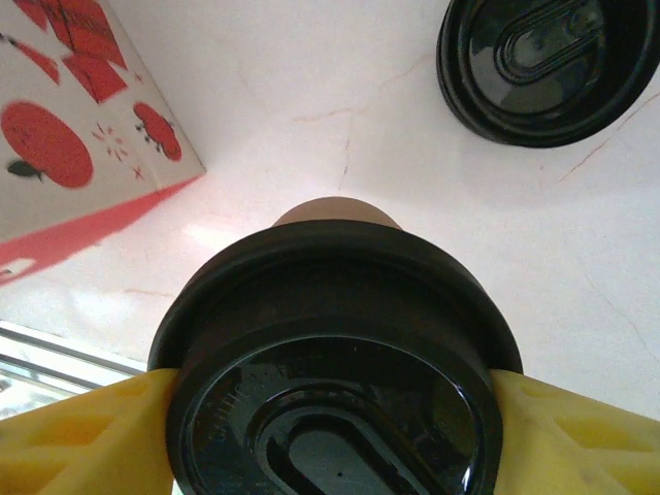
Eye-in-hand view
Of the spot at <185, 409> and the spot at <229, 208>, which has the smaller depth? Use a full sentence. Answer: Looking at the spot at <185, 409> and the spot at <229, 208>, what sits nearer the lens is the spot at <185, 409>.
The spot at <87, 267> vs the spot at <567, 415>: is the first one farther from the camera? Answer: Yes.
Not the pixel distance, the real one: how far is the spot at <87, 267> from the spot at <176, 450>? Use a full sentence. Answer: The spot at <87, 267> and the spot at <176, 450> sit about 28.3 cm from each other.
